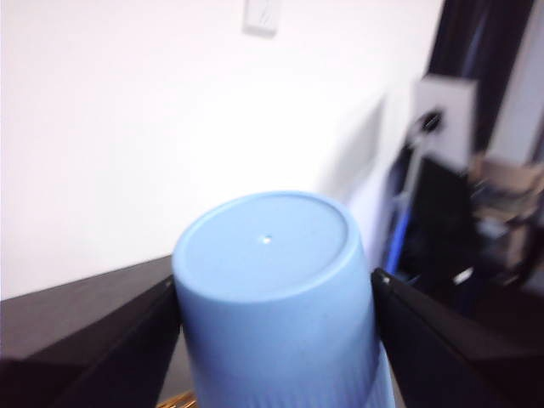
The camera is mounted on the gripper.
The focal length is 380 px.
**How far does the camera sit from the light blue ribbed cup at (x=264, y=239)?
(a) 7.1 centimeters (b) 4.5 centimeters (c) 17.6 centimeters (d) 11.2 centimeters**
d

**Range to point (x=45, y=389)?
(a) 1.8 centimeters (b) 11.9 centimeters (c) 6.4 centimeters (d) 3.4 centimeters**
c

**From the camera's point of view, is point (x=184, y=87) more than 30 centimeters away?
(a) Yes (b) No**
a

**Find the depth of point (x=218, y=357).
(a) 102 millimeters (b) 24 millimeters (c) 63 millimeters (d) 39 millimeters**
a

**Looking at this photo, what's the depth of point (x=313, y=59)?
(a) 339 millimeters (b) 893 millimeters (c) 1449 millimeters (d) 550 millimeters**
b

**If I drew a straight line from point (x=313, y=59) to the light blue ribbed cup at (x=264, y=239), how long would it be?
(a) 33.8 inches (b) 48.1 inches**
a

